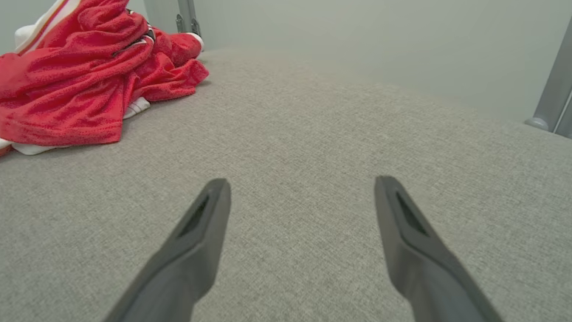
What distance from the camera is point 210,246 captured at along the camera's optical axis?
0.088 m

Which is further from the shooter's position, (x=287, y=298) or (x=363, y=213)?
(x=363, y=213)

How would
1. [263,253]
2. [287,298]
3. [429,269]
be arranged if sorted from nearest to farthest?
[429,269] → [287,298] → [263,253]

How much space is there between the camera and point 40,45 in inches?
13.65

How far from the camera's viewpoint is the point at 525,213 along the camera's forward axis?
0.217 metres

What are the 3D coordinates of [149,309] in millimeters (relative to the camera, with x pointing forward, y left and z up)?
(68, 25, -28)

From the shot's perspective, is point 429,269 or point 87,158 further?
point 87,158

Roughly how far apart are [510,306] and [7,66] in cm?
40.5

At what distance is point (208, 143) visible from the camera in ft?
0.975

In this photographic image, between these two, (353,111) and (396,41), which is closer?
(353,111)

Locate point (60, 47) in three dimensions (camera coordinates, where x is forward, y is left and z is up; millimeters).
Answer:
(311, 195, 98)

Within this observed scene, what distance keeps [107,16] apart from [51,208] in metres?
0.179

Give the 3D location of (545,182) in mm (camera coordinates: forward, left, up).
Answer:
(245, -178, -14)

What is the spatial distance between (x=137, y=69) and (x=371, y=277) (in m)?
0.293

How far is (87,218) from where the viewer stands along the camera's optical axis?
0.782 feet

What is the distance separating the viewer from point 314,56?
858 mm

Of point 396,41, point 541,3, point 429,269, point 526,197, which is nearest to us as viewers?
point 429,269

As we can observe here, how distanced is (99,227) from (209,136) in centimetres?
11.2

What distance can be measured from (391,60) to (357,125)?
1.529 ft

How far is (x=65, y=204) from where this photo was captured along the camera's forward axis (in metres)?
0.253

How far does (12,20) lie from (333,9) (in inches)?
24.75

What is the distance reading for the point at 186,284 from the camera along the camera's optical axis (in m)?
0.078

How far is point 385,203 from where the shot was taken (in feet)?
0.309
